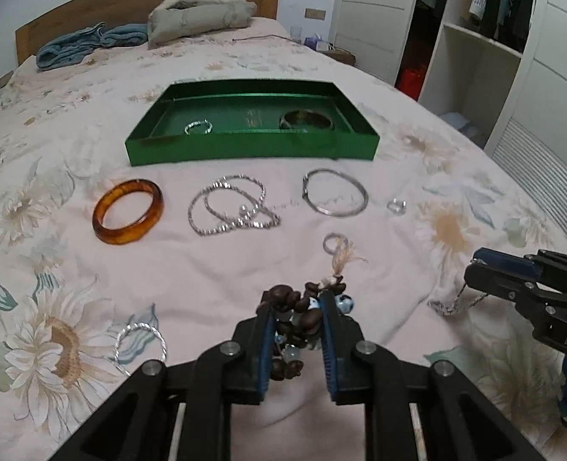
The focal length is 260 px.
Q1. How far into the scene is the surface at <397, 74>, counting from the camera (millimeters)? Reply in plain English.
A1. Approximately 1226 mm.

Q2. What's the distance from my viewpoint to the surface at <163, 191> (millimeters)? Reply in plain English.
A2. The surface at <163, 191> sits about 237 mm away.

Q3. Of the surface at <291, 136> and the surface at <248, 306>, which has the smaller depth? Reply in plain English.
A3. The surface at <248, 306> is closer to the camera.

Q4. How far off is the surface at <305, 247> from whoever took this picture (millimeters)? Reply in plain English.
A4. 206 mm.

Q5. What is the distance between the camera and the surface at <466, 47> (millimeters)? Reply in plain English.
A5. It's 940 mm away.

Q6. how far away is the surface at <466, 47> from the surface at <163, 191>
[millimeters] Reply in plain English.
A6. That's roughly 1705 mm.

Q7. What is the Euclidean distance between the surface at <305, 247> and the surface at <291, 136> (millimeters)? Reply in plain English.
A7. They're about 134 mm apart.

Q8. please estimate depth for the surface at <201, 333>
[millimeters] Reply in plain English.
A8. 152 mm, roughly.

